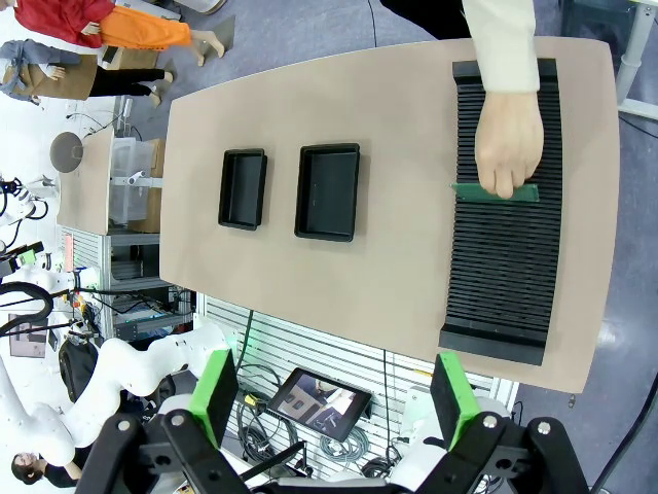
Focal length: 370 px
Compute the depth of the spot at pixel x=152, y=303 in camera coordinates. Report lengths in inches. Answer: 98.7 in
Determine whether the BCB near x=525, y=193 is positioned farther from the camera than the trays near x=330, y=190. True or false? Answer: False
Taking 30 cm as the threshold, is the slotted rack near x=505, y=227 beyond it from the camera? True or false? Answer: True
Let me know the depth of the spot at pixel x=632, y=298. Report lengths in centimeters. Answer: 107.0 cm
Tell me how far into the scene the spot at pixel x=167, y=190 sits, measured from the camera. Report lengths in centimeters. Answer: 109.4 cm
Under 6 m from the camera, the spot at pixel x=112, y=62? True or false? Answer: True
